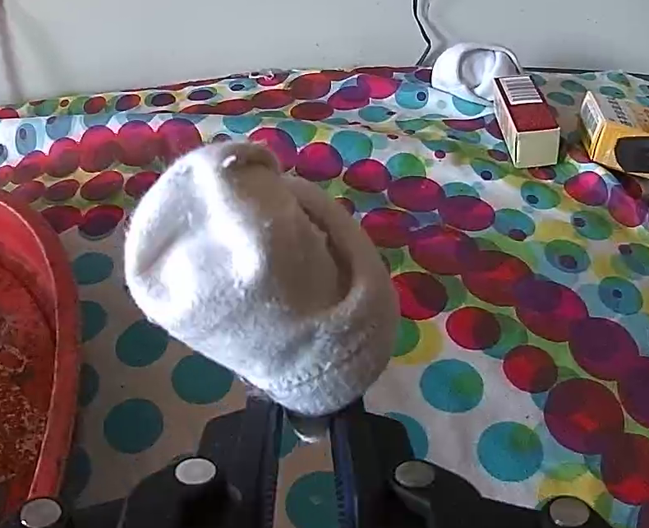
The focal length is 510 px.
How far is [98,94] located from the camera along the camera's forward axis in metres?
0.379

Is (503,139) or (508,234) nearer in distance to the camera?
(508,234)

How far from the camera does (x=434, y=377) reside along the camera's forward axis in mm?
192

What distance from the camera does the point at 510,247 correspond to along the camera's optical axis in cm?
24.3

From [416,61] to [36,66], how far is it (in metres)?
0.345

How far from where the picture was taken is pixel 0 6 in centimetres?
33.4

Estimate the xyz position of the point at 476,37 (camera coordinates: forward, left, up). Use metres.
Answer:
(0.399, -0.136, 0.197)

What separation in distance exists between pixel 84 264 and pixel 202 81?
22.5 cm

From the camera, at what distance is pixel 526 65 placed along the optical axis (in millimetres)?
417

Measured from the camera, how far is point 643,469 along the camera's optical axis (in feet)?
0.499

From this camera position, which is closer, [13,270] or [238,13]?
[13,270]

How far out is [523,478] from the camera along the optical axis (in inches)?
6.21

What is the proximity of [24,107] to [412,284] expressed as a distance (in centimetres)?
36.3

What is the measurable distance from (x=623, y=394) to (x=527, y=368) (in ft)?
0.146

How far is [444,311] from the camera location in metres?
0.216

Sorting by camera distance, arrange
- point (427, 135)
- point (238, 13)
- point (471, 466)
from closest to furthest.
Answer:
point (471, 466), point (427, 135), point (238, 13)

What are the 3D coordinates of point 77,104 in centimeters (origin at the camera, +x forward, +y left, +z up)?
(37.5, 20.8, 13.3)

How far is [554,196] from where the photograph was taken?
0.270 meters

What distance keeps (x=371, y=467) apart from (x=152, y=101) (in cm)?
36.6

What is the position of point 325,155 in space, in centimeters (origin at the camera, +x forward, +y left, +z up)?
(29.5, -0.1, 6.4)

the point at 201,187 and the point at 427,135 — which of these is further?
the point at 427,135

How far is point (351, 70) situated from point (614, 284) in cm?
28.8

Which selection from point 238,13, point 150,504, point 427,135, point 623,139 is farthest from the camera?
point 238,13
